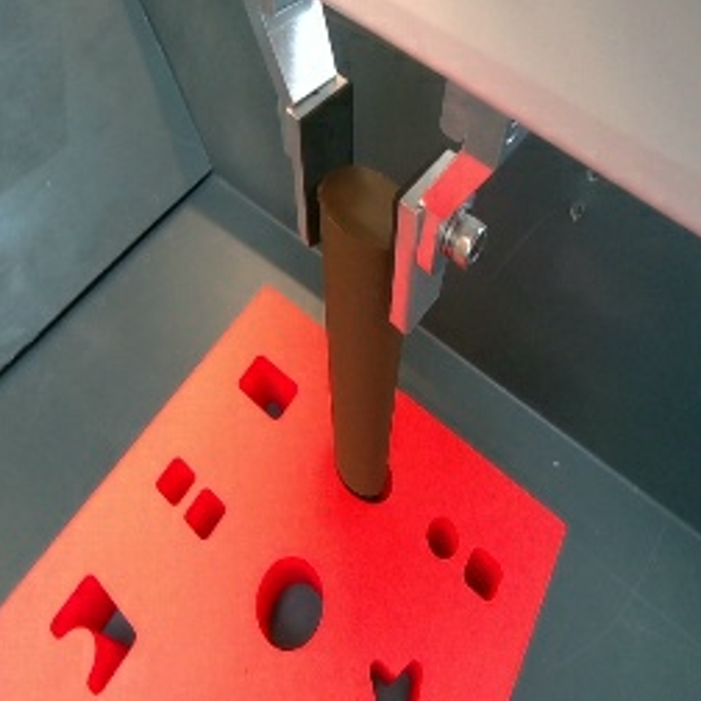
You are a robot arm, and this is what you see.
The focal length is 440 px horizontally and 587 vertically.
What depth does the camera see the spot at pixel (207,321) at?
about 14.2 inches

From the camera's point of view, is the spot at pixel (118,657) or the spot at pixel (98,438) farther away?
the spot at pixel (98,438)

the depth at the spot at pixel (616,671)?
about 10.2 inches

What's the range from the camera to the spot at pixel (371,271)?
about 5.3 inches

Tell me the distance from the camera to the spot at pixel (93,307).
about 14.4 inches

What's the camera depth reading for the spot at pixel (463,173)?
about 4.3 inches

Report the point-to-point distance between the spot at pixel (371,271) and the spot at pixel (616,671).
about 10.1 inches

